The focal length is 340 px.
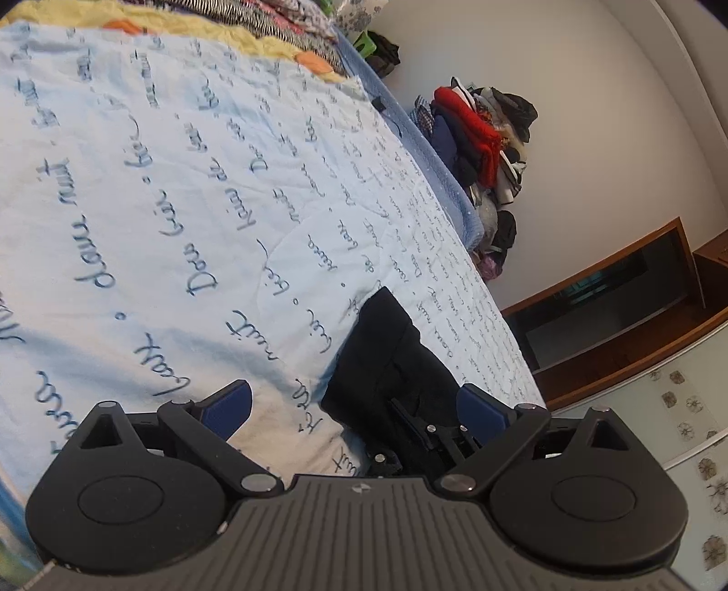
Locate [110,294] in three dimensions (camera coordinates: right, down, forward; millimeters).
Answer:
(-128, -5, 140)

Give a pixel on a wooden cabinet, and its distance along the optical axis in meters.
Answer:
[628, 291], 3.306 meters

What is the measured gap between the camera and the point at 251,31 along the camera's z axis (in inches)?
20.25

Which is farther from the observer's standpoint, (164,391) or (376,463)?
(376,463)

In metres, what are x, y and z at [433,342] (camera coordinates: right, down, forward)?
(0.095, 0.049, 0.430)

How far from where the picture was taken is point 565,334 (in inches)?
149.09

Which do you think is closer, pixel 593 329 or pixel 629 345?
pixel 629 345

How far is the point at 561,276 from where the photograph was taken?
2.454 m

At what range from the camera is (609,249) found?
2.200 meters

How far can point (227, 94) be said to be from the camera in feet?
0.983

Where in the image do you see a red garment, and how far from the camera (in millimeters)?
[478,132], 1717 millimeters

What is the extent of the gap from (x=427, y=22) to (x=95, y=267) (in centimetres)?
313.6

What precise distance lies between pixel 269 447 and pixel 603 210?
114.18 inches

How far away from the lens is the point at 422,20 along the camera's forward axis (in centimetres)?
208.0

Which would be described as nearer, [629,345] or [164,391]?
[164,391]

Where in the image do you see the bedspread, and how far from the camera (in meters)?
(182, 191), 0.208 meters

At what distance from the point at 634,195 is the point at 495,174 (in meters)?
1.316

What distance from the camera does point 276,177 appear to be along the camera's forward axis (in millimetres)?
309

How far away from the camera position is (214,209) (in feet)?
0.747

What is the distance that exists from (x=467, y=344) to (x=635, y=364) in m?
1.654
